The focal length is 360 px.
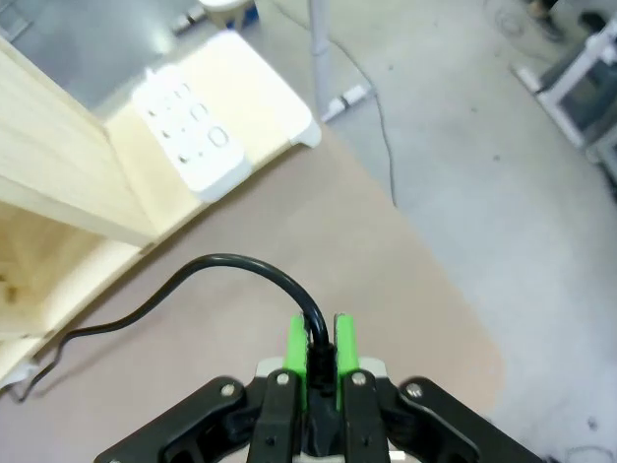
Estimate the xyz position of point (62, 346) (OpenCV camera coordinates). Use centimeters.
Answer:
(-34.3, 15.7, 39.4)

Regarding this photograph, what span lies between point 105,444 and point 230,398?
46.7 cm

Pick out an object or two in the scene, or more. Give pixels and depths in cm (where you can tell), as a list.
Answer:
- cable (221,261)
- power strip (193,130): 36.5 cm

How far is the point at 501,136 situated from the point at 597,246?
2.289 feet

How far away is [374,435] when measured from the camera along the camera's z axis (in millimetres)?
77

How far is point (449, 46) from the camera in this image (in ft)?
4.880

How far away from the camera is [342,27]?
5.011 feet

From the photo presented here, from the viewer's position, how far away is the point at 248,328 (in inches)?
16.11

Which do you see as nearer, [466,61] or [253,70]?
[253,70]

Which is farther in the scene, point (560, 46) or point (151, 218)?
point (560, 46)

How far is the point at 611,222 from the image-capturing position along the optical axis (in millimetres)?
1274

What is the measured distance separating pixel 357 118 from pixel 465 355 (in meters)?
1.203

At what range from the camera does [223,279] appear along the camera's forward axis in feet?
1.388

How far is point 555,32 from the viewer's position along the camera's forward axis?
4.972 feet

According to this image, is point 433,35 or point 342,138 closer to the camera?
point 342,138

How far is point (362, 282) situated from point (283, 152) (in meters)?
0.192

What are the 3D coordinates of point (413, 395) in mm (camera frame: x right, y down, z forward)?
(31, 47, 92)

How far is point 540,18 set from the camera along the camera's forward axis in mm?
1537
